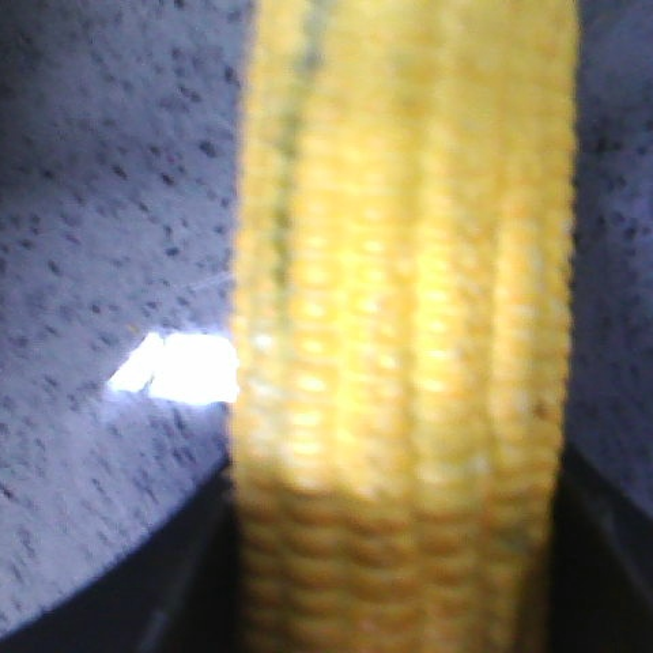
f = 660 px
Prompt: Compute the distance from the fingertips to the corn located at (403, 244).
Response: 2.1 inches.

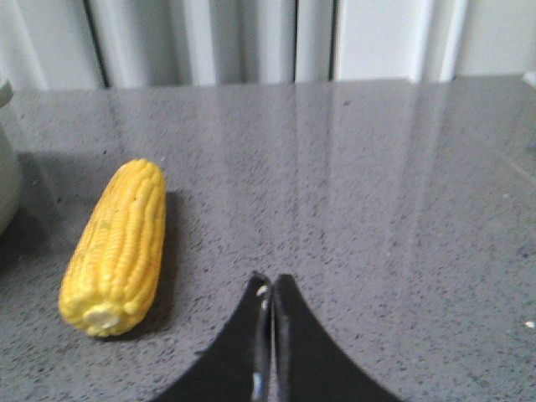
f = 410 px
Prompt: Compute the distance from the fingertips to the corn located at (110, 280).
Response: 5.3 inches.

